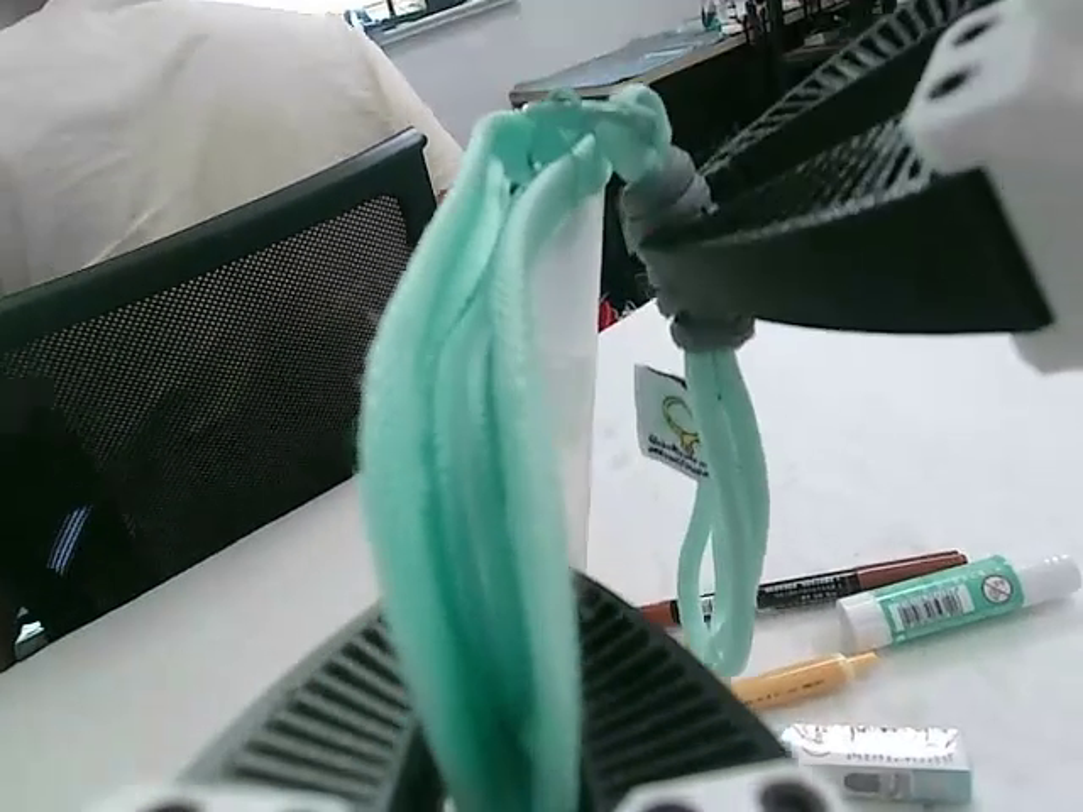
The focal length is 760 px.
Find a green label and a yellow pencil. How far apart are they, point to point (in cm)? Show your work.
Green label: at (951, 599), depth ≈ 26.9 cm
Yellow pencil: at (808, 682), depth ≈ 26.8 cm
Difference in the image plane ≈ 5.8 cm
Depth difference = 26.9 - 26.8 = 0.1 cm
Total distance = √(difference in the image plane² + depth difference²) = √(5.8² + 0.1²) = 5.8 cm
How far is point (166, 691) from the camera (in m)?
0.38
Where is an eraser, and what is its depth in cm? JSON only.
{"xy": [880, 755], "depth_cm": 23.3}
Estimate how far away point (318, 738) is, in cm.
8.5
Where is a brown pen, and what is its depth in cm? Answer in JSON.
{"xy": [813, 589], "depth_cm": 30.2}
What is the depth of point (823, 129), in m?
0.14
